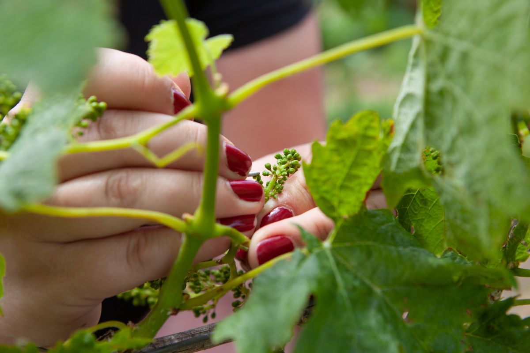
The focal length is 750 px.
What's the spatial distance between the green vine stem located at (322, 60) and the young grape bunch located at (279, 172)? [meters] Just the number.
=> 0.086
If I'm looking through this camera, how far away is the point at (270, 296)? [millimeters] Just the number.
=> 215
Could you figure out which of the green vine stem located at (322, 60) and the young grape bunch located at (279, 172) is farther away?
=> young grape bunch
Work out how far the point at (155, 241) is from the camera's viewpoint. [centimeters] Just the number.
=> 28.5
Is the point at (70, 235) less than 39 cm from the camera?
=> yes
